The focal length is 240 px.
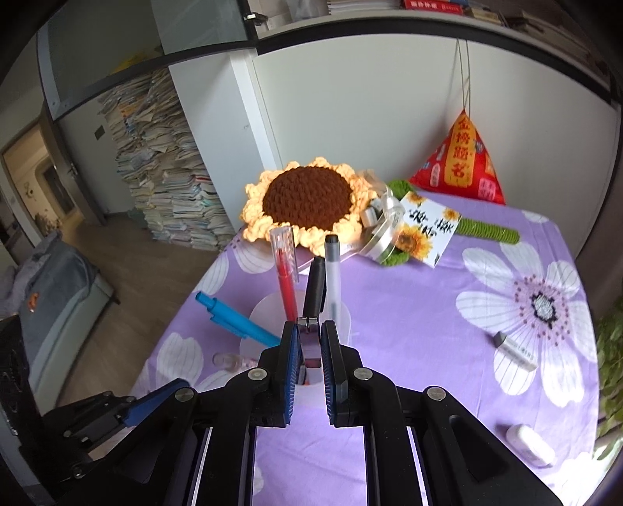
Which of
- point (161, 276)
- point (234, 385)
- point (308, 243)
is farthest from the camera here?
point (161, 276)

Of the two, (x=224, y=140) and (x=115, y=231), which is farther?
(x=115, y=231)

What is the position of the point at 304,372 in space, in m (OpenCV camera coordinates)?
(-0.003, 0.057, 0.121)

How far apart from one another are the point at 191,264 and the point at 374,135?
3.628 feet

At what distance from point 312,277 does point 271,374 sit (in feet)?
0.255

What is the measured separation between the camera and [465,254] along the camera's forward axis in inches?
10.74

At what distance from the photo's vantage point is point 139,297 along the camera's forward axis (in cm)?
111.2

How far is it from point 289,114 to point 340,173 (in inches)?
12.93

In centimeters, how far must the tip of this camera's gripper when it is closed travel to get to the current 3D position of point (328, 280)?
3.5

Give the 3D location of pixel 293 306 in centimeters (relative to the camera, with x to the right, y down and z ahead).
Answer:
(-1.2, 2.9, 16.9)

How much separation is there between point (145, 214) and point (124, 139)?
56.7cm

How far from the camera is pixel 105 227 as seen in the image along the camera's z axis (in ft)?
6.802

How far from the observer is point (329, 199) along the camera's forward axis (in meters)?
0.306

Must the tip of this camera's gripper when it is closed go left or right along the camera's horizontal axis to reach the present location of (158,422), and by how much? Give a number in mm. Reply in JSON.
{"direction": "left", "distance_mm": 47}

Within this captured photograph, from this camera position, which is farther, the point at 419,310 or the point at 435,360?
the point at 419,310

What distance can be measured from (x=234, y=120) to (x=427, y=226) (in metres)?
0.557

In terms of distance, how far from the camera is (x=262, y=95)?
52.1 cm

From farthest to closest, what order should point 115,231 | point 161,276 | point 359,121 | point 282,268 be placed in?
point 115,231 > point 161,276 > point 359,121 > point 282,268

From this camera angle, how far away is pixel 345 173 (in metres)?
0.369

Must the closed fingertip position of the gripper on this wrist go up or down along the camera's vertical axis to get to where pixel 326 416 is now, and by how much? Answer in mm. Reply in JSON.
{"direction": "down", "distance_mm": 98}

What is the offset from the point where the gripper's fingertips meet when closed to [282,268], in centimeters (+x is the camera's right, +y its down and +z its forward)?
(-1.9, -3.5, 2.5)

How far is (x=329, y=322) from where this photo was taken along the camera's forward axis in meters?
0.119

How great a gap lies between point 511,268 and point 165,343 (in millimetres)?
476

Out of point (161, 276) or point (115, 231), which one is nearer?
point (161, 276)

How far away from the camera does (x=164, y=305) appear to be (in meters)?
1.034

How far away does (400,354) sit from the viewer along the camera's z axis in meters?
0.212

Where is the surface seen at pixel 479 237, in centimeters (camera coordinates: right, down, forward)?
(24.7, -4.2, 28.3)
